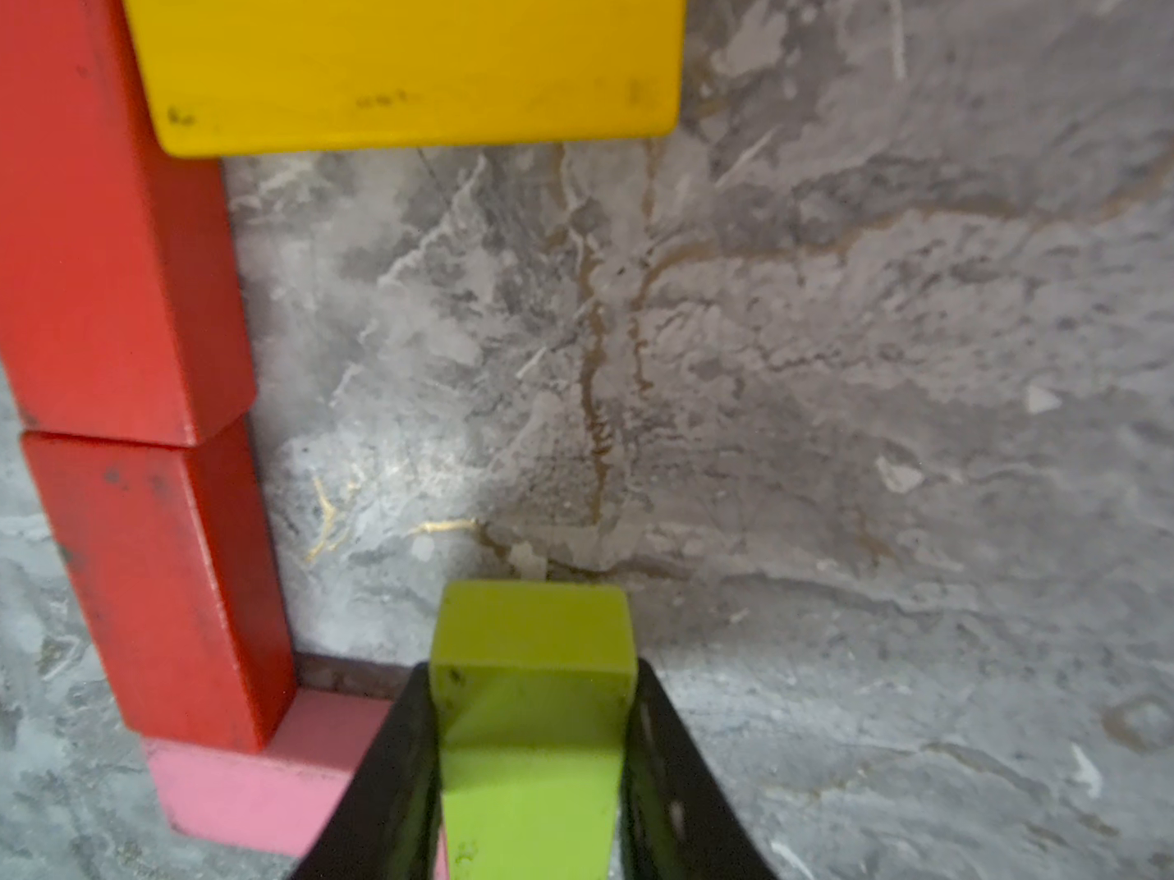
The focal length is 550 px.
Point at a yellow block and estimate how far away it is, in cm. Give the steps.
Pixel: (332, 20)
Edges: (130, 25), (682, 25)
Span in the image = 682 - 130 = 552 px
True span ≈ 5.8 cm
Depth = focal length · true span / span in the image = 550 · 5.8 / 552 = 5.8 cm
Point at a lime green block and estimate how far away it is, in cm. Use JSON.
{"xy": [535, 652], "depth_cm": 8.0}
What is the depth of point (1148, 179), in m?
0.07
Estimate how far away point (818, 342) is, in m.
0.08
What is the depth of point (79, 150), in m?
0.06
